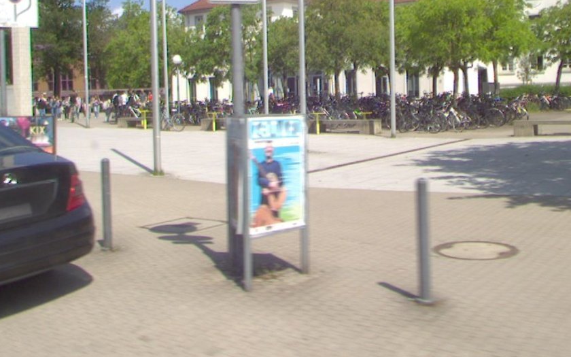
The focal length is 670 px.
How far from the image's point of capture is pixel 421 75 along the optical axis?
50.2 meters

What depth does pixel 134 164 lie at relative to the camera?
624 inches

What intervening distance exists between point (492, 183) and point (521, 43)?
1573 centimetres

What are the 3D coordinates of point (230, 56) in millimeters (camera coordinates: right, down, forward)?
(-2737, -5888, 32963)

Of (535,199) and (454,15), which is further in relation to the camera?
(454,15)

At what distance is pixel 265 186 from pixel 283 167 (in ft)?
0.67

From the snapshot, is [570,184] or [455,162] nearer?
[570,184]

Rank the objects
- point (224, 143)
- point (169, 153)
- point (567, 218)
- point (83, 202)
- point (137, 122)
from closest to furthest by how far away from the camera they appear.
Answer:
point (83, 202), point (567, 218), point (169, 153), point (224, 143), point (137, 122)

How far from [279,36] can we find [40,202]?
90.0ft

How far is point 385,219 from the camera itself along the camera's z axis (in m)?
7.98

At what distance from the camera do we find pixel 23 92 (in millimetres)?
34677

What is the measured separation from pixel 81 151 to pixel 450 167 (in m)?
10.8

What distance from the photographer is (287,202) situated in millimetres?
5285

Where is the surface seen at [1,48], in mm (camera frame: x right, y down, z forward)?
(-31873, -14024, 74493)

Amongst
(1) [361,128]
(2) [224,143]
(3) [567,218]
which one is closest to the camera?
(3) [567,218]

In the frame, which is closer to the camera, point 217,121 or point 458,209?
point 458,209

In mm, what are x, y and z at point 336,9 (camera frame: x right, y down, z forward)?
(2188, -6876, 27800)

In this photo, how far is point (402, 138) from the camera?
21.5 m

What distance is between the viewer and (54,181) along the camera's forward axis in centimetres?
491

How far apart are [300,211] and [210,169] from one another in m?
9.25

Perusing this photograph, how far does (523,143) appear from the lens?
17919mm

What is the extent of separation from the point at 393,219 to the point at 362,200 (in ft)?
5.30

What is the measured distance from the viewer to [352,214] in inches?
329
